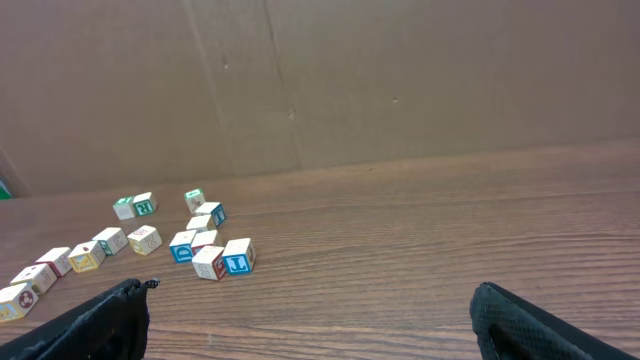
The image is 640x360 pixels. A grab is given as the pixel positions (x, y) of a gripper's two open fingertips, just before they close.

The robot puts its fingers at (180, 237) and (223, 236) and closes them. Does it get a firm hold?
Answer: Yes

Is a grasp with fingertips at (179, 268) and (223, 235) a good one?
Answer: Yes

